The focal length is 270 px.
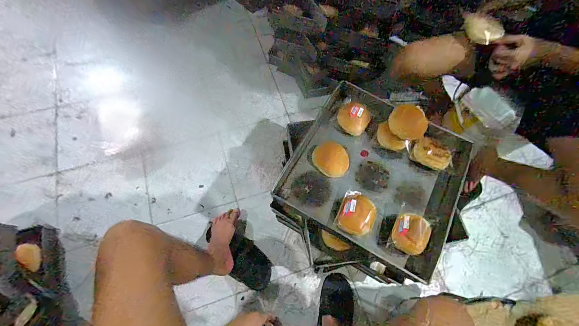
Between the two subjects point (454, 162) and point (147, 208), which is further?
point (147, 208)

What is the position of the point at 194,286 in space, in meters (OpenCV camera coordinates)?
(-0.310, 0.401, 0.863)

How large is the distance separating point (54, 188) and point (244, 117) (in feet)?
2.53

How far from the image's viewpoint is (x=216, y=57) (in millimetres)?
1309

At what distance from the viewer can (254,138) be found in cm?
114.2

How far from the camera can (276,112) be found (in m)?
1.20

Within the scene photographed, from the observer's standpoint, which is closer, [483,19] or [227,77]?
[483,19]

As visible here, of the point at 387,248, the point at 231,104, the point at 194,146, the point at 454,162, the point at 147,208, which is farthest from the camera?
the point at 231,104

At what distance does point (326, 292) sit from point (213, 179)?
58.2cm

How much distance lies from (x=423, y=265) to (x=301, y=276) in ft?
1.41

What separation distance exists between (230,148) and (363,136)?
570 millimetres

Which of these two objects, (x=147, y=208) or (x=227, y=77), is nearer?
(x=147, y=208)

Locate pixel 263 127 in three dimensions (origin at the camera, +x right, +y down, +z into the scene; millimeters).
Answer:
(-114, -154, 1162)

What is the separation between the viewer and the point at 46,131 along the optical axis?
110.4 cm

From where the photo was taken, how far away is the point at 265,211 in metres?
0.99

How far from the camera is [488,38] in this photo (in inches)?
28.70

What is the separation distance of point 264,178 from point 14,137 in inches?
41.11

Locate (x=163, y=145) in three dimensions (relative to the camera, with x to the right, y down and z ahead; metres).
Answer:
(-0.517, -0.073, 1.091)

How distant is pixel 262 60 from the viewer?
1252 mm

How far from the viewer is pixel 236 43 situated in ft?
4.21

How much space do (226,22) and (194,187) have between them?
81.5cm

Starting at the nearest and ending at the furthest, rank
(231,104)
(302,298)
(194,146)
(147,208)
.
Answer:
(302,298), (147,208), (194,146), (231,104)

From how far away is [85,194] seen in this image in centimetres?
100.0
